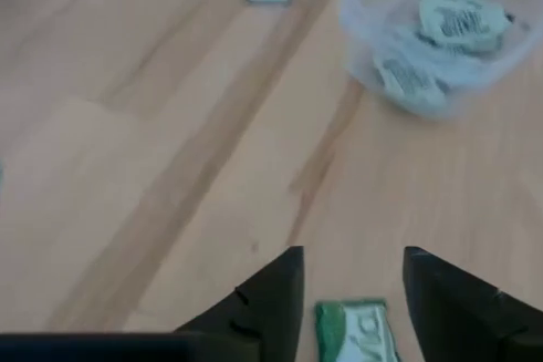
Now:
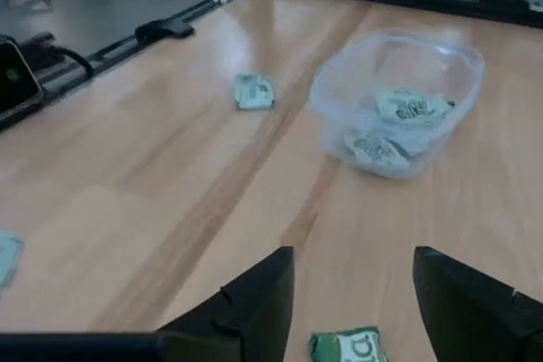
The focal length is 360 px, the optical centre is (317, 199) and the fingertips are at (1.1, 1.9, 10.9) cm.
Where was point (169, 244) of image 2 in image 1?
[165, 182]
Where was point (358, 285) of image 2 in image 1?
[371, 248]
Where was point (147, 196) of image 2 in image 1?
[139, 118]
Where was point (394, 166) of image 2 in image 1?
[428, 103]
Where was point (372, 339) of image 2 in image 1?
[379, 315]
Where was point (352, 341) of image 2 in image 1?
[358, 316]
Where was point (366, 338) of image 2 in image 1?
[373, 313]
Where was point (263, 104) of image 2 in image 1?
out of view
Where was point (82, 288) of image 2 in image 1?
[72, 229]
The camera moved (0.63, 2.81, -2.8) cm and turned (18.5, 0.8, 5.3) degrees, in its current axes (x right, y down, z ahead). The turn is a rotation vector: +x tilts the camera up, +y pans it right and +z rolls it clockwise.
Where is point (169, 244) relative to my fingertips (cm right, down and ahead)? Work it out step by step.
In image 1: (165, 182)
Lens distortion: small
Corrected for the turn = (165, 182) rotated by (-18.5, -0.8, -5.3) degrees = (157, 316)
Parallax in y = 316 - 244 = 72 px
Pixels from centre = 316 - 199 = 117 px
Depth = (focal length * move down - pixels from centre * move ahead) / parallax = (360 * 2.81 - 117 * (-2.8)) / 72 = (1011.6 - (-327.6)) / 72 = 1339.2 / 72 = 18.6 cm
Right of the camera = (x - centre x) * depth / focal length = (169 - 317) * 18.6 / 360 = -7.6 cm
Down from the camera = (y - centre y) * depth / focal length = (244 - 199) * 18.6 / 360 = 2.3 cm
From the fingertips = (right, down, depth) - fingertips = (-7.6, 2.3, 18.6) - (1.1, 1.9, 10.9) = (-8.7, 0.4, 7.7) cm
Between the fingers? no
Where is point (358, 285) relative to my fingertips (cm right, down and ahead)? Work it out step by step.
In image 1: (371, 248)
Lens distortion: small
Corrected for the turn = (371, 248) rotated by (-18.5, -0.8, -5.3) degrees = (382, 370)
Parallax in y = 370 - 285 = 85 px
Pixels from centre = 370 - 199 = 171 px
Depth = (focal length * move down - pixels from centre * move ahead) / parallax = (360 * 2.81 - 171 * (-2.8)) / 85 = (1011.6 - (-478.8)) / 85 = 1490.4 / 85 = 17.5 cm
Right of the camera = (x - centre x) * depth / focal length = (358 - 317) * 17.5 / 360 = 2.0 cm
Down from the camera = (y - centre y) * depth / focal length = (285 - 199) * 17.5 / 360 = 4.2 cm
From the fingertips = (right, down, depth) - fingertips = (2.0, 4.2, 17.5) - (1.1, 1.9, 10.9) = (0.9, 2.3, 6.6) cm
Between the fingers? no
